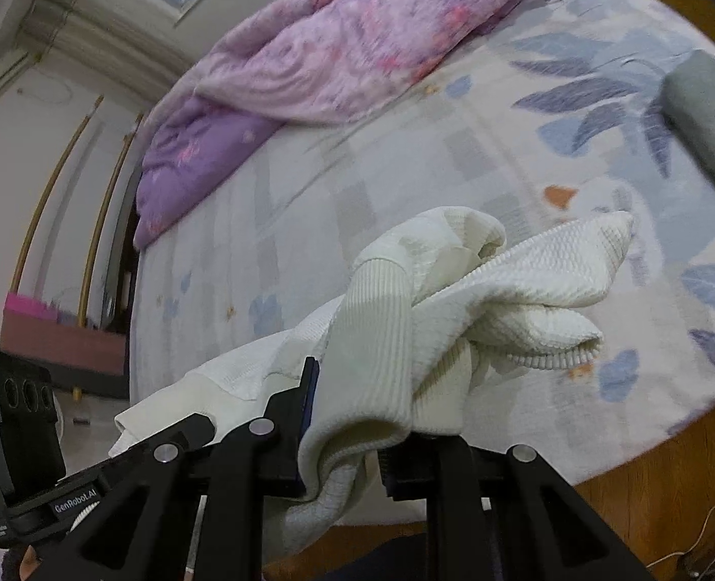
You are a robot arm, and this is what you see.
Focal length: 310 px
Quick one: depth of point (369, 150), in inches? 22.0 in.
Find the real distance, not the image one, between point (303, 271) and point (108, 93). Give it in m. 3.215 m.
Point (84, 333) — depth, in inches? 43.6 in.
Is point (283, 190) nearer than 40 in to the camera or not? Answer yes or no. Yes.
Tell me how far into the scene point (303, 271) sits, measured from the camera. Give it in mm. 554 mm.
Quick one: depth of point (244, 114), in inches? 28.5 in.
